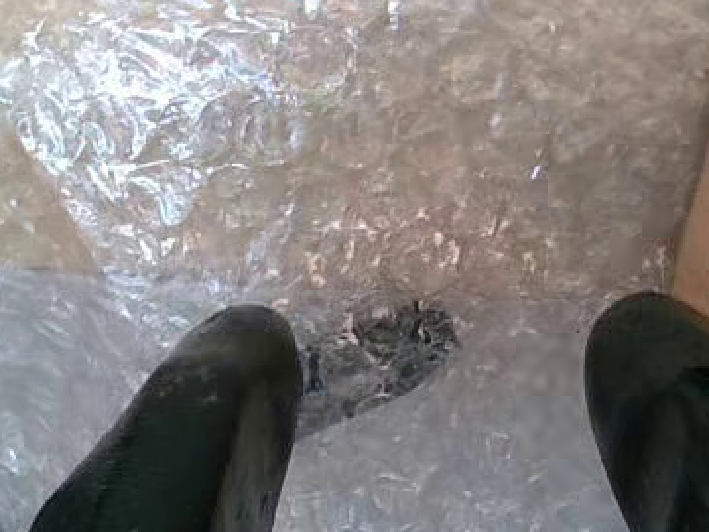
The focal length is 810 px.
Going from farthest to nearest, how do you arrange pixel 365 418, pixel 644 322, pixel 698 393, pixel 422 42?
pixel 365 418 > pixel 422 42 > pixel 644 322 > pixel 698 393

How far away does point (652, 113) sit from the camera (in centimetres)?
12.1

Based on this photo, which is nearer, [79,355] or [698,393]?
[698,393]

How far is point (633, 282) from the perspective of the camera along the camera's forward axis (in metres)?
0.133

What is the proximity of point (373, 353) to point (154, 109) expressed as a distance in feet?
0.177

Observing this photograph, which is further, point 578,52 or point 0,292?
point 0,292

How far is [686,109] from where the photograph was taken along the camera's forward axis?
120mm

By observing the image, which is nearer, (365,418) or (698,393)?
(698,393)

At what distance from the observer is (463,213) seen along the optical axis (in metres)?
0.128

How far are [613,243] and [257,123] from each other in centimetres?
6.1

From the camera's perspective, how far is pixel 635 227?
0.421 ft

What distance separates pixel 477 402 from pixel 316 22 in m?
0.071

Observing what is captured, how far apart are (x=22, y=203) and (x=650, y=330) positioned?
103 millimetres

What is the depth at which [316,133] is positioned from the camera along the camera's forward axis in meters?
0.126

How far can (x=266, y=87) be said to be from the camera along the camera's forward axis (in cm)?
12.4

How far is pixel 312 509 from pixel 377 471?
0.016 m

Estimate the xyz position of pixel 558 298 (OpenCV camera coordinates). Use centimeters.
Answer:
(3.5, 0.6, 13.3)

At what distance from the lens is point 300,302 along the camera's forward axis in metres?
0.136

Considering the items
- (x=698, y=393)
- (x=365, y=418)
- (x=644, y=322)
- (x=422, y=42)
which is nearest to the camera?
(x=698, y=393)

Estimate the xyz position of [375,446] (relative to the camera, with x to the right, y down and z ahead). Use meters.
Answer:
(0.004, 0.034, 0.148)

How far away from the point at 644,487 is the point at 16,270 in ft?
0.370

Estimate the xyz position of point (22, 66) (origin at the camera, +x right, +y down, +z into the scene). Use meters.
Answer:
(-0.051, -0.031, 0.127)

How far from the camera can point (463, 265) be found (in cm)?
13.1
